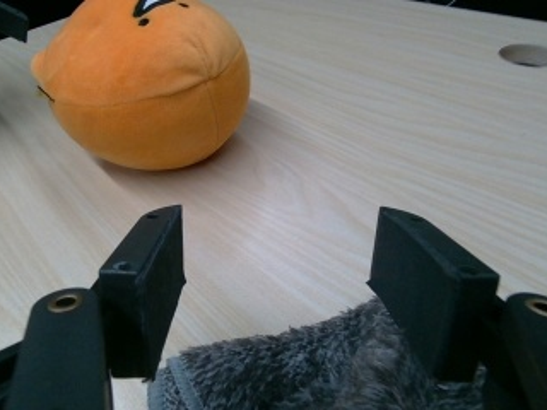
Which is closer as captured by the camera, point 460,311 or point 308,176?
point 460,311

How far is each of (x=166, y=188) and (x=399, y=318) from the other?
18.8cm

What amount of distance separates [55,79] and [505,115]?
1.004ft

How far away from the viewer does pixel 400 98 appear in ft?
1.02

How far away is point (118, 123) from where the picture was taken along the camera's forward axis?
203 mm

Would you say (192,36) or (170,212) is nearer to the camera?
(170,212)

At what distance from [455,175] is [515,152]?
4.8 cm

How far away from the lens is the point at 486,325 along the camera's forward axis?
0.07 meters

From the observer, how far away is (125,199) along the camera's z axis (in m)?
0.24

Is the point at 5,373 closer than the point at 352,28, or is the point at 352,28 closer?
the point at 5,373

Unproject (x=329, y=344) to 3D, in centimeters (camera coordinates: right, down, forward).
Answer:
(2.1, 5.4, 14.5)

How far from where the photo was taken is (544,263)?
192 mm

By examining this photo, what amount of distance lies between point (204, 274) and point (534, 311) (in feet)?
0.50

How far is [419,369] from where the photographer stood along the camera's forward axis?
118mm

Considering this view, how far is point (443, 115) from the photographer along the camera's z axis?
0.951 ft

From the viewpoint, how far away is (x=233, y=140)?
11.06 inches

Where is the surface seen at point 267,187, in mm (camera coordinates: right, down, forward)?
(-4, -12, 241)
